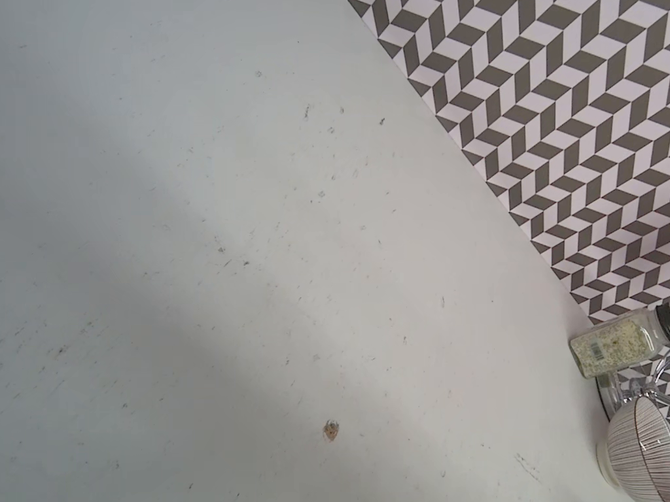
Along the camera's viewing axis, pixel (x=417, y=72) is 0.527m out.
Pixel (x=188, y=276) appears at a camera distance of 0.248m.
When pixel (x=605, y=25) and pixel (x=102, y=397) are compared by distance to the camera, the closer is pixel (x=102, y=397).
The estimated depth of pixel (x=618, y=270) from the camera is 0.544m.
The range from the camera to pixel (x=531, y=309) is 0.471m.
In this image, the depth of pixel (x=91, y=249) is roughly 0.227m.
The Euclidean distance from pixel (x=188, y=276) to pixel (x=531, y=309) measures 0.379m.
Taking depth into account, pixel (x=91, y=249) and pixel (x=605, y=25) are 0.477m apart.
